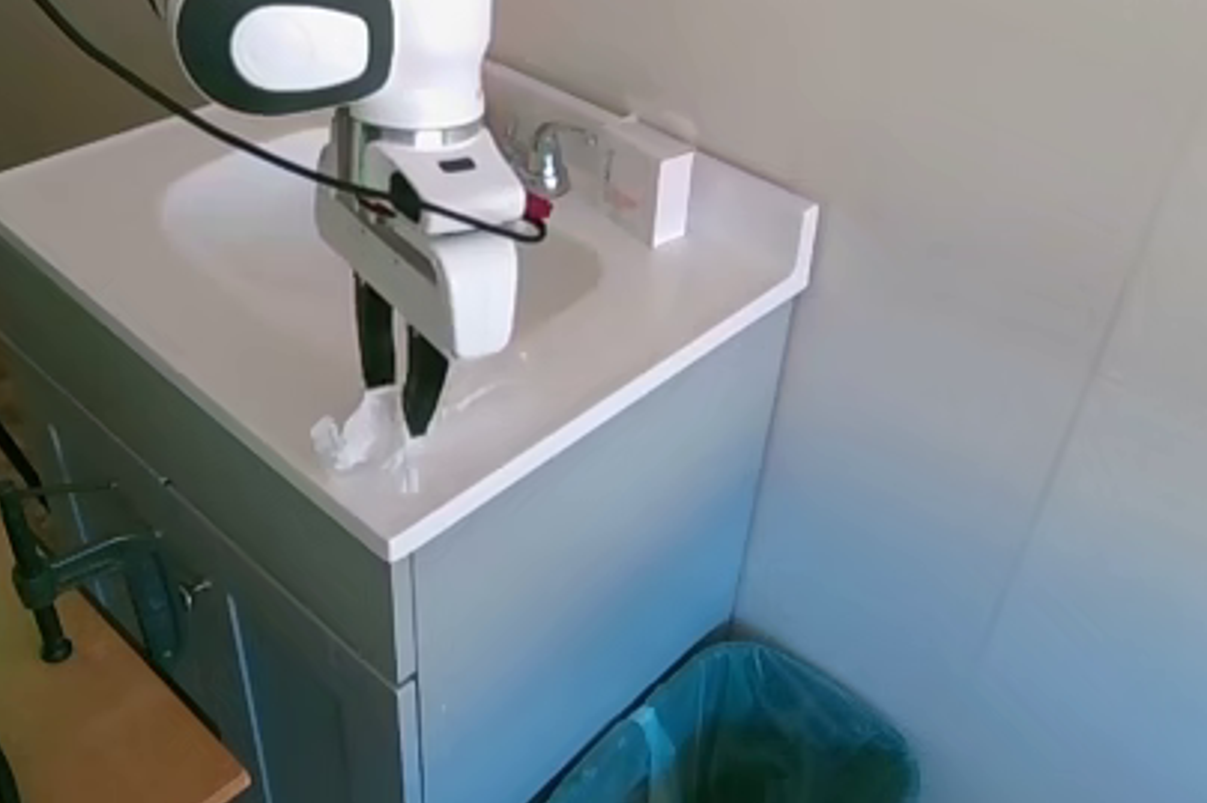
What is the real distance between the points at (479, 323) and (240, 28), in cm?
20.4
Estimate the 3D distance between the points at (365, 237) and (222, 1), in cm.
20.0
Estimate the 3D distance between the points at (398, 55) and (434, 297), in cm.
13.8
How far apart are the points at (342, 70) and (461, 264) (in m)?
0.122
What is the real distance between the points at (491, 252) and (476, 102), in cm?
9.0
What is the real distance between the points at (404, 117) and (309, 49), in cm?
7.4
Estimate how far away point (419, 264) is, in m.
0.686
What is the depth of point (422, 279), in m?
0.683
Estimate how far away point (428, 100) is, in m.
0.648
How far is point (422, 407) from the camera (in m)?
0.754
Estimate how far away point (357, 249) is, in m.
0.752
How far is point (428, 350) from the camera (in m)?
0.723
